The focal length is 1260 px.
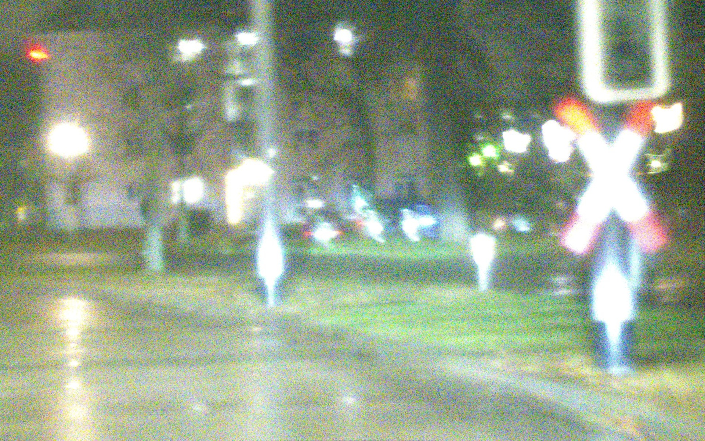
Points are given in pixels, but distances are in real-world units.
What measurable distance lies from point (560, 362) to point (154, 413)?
12.5 feet

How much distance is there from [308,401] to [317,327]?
5.64 m

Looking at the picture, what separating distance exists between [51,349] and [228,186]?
60.8m

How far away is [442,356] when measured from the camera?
39.7 ft

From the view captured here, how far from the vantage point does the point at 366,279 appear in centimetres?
2300

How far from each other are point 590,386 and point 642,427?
1.74 metres

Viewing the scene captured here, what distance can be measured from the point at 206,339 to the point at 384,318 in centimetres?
297

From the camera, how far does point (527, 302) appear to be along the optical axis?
1817 centimetres

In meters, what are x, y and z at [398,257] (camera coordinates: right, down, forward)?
(1.11, 0.94, 28.71)

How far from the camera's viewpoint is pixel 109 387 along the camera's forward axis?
10515mm

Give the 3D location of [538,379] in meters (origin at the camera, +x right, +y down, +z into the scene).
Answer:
(1.52, 1.32, 10.21)

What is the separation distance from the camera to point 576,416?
967 centimetres

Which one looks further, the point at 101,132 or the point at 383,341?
the point at 101,132

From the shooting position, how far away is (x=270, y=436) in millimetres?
8197

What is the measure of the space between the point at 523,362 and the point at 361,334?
3.60 metres

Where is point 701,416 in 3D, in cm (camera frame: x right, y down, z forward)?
(228, 129, 816)

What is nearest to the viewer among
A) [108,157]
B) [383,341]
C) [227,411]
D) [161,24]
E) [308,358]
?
[227,411]

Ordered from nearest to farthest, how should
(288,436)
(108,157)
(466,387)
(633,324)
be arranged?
(288,436)
(466,387)
(633,324)
(108,157)

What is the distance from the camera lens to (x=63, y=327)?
15.9 meters

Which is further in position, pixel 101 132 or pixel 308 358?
pixel 101 132

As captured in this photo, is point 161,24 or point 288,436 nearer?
point 288,436

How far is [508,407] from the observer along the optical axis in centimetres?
955

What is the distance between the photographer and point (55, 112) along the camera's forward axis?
73.7 m
